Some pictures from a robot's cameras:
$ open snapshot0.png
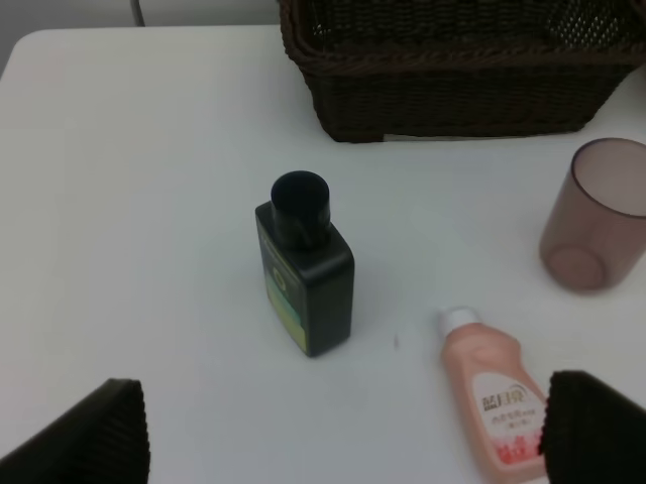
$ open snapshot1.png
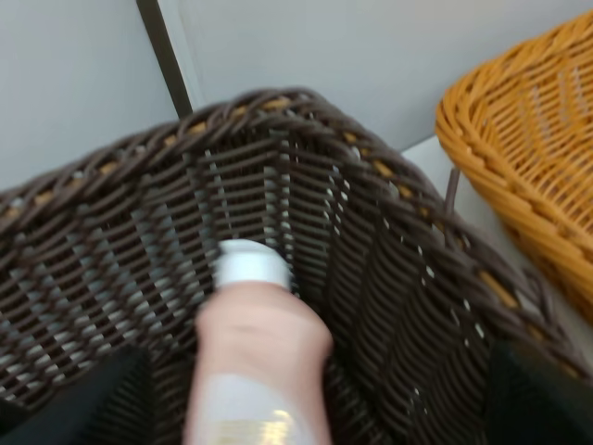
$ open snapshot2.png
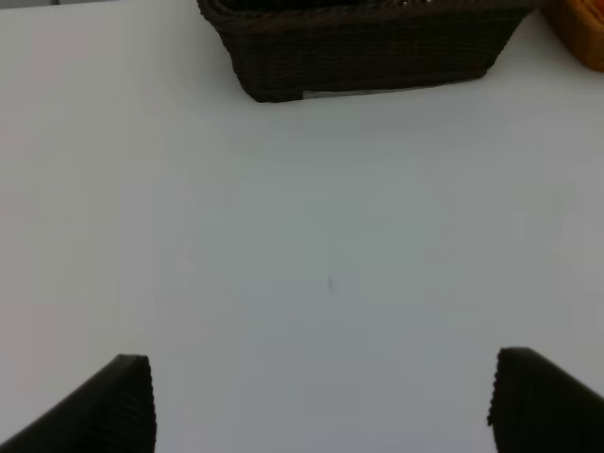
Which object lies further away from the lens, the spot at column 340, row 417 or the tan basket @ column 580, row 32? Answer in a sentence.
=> Seen from the camera, of the spot at column 340, row 417 and the tan basket @ column 580, row 32 the further one is the tan basket @ column 580, row 32.
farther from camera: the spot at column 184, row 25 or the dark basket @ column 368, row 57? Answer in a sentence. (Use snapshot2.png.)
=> Checking the spot at column 184, row 25 against the dark basket @ column 368, row 57, the farther from the camera turns out to be the spot at column 184, row 25.
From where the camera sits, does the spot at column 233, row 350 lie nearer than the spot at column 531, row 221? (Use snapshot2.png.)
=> yes
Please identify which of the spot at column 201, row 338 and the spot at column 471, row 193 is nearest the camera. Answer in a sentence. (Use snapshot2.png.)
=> Of the spot at column 201, row 338 and the spot at column 471, row 193, nearest the camera position is the spot at column 201, row 338.
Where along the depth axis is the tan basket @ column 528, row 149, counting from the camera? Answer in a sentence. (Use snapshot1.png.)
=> The camera sees the tan basket @ column 528, row 149 at a depth of 289 mm.
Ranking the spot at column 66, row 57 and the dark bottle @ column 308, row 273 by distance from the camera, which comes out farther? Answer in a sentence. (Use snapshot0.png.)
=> Of the spot at column 66, row 57 and the dark bottle @ column 308, row 273, the more remote from the camera is the spot at column 66, row 57.
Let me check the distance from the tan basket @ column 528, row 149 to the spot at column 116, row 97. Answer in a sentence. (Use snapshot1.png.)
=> The direct distance between the tan basket @ column 528, row 149 and the spot at column 116, row 97 works out to 206 mm.
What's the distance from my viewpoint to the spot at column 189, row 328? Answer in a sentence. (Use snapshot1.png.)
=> The distance between the lens and the spot at column 189, row 328 is 269 mm.
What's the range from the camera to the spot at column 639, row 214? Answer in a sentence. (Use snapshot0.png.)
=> From the lens, the spot at column 639, row 214 is about 426 mm away.
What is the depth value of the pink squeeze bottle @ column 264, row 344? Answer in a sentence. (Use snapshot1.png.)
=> The distance between the lens and the pink squeeze bottle @ column 264, row 344 is 221 mm.
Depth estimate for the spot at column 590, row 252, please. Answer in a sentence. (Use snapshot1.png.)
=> From the look of it, the spot at column 590, row 252 is 197 mm from the camera.
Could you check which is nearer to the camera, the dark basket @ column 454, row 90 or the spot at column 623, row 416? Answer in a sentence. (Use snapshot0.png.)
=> For the dark basket @ column 454, row 90 versus the spot at column 623, row 416, closer to the camera is the spot at column 623, row 416.
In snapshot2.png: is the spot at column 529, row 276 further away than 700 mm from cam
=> no
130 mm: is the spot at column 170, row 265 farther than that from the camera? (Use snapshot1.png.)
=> yes
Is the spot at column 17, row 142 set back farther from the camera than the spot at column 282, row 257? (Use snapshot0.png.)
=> yes
